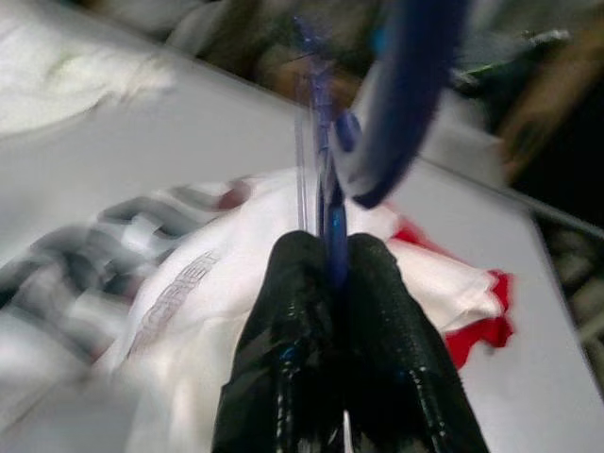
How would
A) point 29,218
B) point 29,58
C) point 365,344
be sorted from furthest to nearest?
point 29,58 > point 29,218 > point 365,344

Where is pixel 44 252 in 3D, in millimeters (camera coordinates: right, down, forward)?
(-187, 21, 274)

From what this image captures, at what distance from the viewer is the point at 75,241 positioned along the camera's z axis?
28.5 cm

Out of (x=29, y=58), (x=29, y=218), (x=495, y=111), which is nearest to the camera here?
(x=29, y=218)

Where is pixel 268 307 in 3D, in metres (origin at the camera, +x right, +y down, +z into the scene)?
(-0.006, 0.015, 0.067)

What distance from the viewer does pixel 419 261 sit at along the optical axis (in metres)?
0.334

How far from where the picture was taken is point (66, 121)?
1.615 ft

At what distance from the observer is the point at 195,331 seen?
0.765 feet

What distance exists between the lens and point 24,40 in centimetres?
53.7

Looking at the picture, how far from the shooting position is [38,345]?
0.256m

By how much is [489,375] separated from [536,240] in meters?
0.308

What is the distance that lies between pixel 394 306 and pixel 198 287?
0.213 meters

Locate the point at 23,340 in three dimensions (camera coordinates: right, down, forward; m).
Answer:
(-0.187, 0.078, 0.254)

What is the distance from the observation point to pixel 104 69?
0.590 meters

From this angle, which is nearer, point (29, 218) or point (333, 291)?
point (333, 291)

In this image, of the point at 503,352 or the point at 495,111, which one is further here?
the point at 495,111

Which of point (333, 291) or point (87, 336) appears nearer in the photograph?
point (333, 291)

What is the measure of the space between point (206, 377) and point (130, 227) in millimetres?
145

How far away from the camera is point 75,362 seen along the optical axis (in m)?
0.257

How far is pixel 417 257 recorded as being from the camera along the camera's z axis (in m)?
0.337

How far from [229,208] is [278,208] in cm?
4.2

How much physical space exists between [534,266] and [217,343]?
1.548ft
